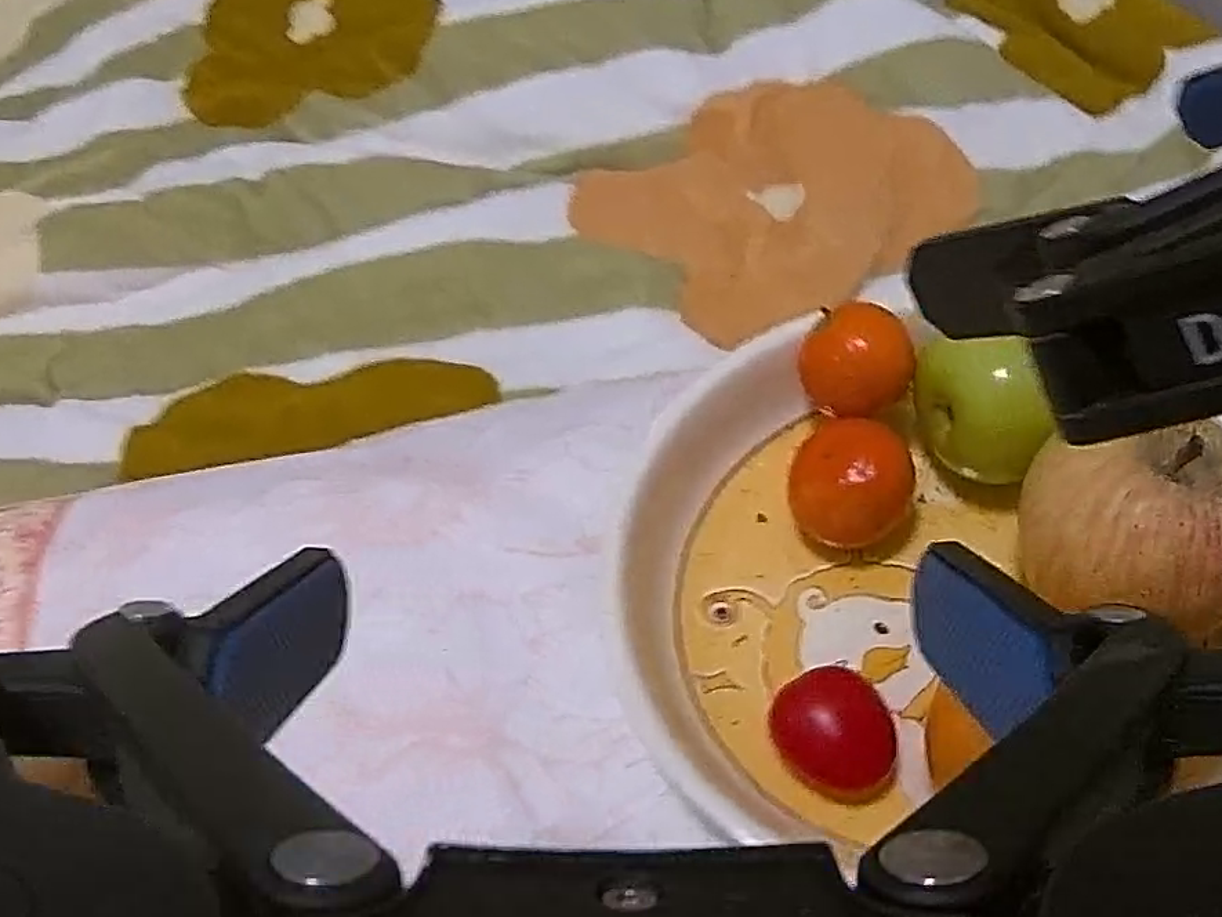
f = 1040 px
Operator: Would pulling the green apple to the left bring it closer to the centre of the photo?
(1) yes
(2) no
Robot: 1
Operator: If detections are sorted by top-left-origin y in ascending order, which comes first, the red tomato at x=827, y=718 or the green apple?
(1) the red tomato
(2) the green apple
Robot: 2
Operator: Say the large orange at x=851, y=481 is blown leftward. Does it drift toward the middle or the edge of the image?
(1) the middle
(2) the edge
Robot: 1
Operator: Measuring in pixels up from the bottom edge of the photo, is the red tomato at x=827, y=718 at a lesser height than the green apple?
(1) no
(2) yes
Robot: 2
